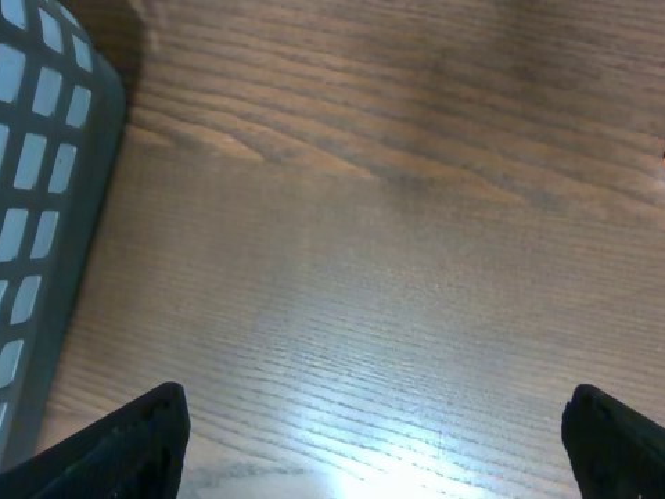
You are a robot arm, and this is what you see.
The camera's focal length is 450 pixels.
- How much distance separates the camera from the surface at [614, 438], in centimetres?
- 7.2 cm
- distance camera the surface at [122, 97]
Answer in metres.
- 0.297 m
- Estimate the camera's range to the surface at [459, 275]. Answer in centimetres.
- 26.3 cm
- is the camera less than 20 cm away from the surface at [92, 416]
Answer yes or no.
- no
